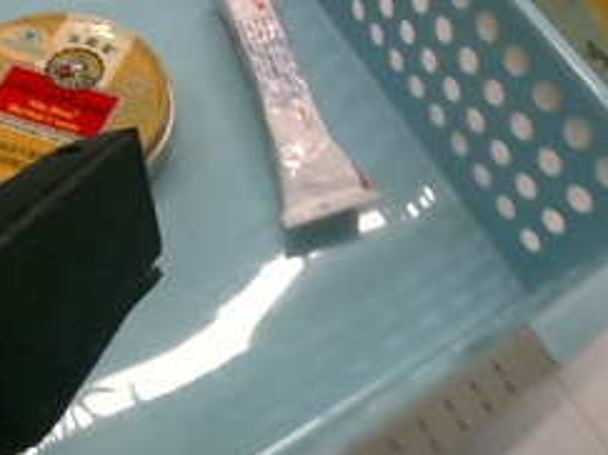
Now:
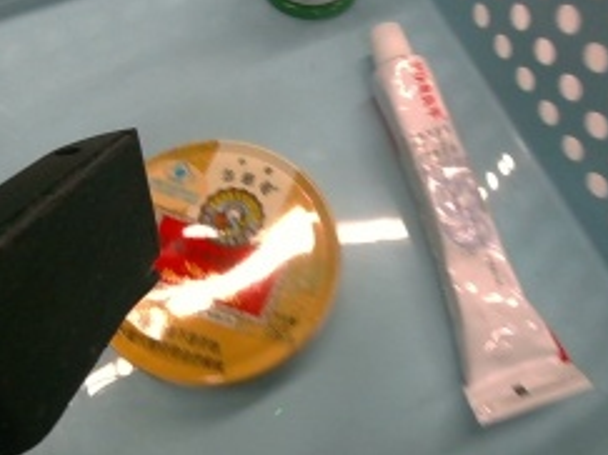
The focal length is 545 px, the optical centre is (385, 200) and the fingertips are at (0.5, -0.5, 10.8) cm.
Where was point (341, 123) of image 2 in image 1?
[189, 24]
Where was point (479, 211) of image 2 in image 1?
[294, 76]
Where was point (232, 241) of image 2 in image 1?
[74, 86]
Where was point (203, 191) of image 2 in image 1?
[51, 49]
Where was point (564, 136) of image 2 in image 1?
[370, 25]
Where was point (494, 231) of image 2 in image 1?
[306, 90]
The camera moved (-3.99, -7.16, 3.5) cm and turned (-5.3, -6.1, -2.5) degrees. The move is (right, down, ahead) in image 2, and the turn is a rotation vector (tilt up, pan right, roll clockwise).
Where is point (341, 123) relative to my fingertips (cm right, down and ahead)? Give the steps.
Same point in image 1: (189, 24)
Lens distortion: small
With the camera's turn undone = (189, 24) rotated by (5.3, 6.1, 2.5) degrees = (256, -34)
Disparity in y = -34 − 123 = -157 px
Pixels from centre = -34 − 200 = -234 px
Depth = (focal length × move down − pixels from centre × move ahead) ÷ disparity = (545 × (-7.16) − (-234) × 3.5) ÷ (-157) = (-3902.2 − (-819)) ÷ (-157) = -3083.2 ÷ (-157) = 19.6 cm
Right of the camera = (x − centre x) × depth ÷ focal length = (341 − 385) × 19.6 ÷ 545 = -1.6 cm
Down from the camera = (y − centre y) × depth ÷ focal length = (123 − 200) × 19.6 ÷ 545 = -2.8 cm
Offset = (right, down, depth) − fingertips = (-1.6, -2.8, 19.6) − (0.5, -0.5, 10.8) = (-2.1, -2.3, 8.8) cm
If I closed now, would that point be between the fingertips? no
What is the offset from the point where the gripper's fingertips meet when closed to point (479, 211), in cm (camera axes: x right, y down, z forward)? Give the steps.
Same point in image 1: (294, 76)
Lens distortion: small
With the camera's turn undone = (294, 76) rotated by (5.3, 6.1, 2.5) degrees = (358, 21)
Disparity in y = 21 − 211 = -190 px
Pixels from centre = 21 − 200 = -179 px
Depth = (focal length × move down − pixels from centre × move ahead) ÷ disparity = (545 × (-7.16) − (-179) × 3.5) ÷ (-190) = (-3902.2 − (-626.5)) ÷ (-190) = -3275.7 ÷ (-190) = 17.2 cm
Right of the camera = (x − centre x) × depth ÷ focal length = (479 − 385) × 17.2 ÷ 545 = 3.0 cm
Down from the camera = (y − centre y) × depth ÷ focal length = (211 − 200) × 17.2 ÷ 545 = 0.3 cm
Offset = (right, down, depth) − fingertips = (3.0, 0.3, 17.2) − (0.5, -0.5, 10.8) = (2.5, 0.8, 6.4) cm
If I closed now, would that point be between the fingertips? no
